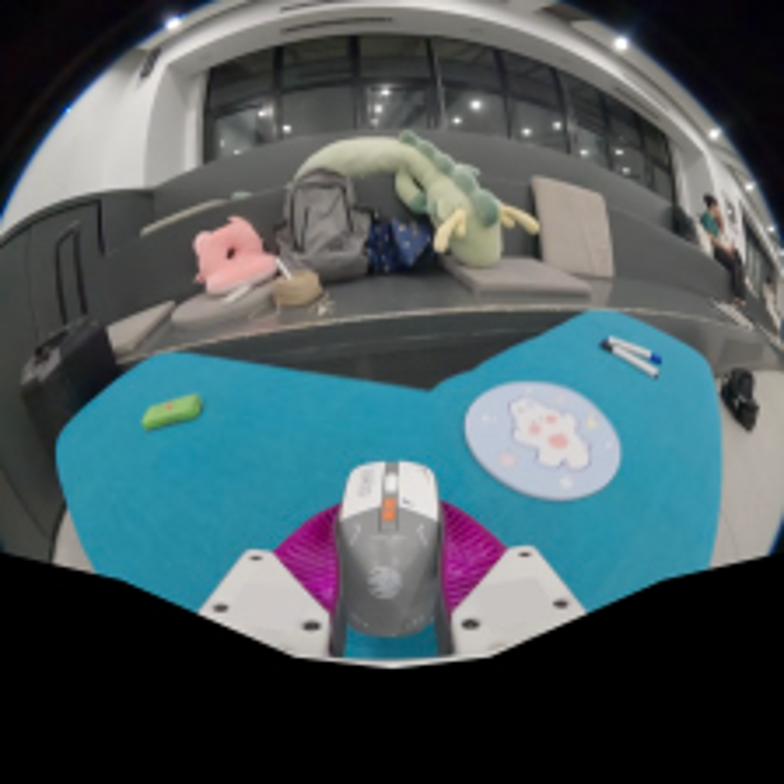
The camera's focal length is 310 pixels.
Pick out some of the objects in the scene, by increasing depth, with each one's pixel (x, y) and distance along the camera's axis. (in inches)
1. round blue mouse pad: [537, 439]; 12.4 in
2. green eraser: [187, 407]; 15.1 in
3. gray seat cushion: [197, 313]; 31.2 in
4. beige pouch: [295, 288]; 32.4 in
5. green dragon plush toy: [467, 218]; 33.1 in
6. gray seat cushion: [516, 274]; 36.1 in
7. gray backpack: [323, 229]; 36.9 in
8. pink plush toy: [232, 257]; 39.2 in
9. dark blue bag: [393, 246]; 39.8 in
10. gray seat cushion: [575, 236]; 43.2 in

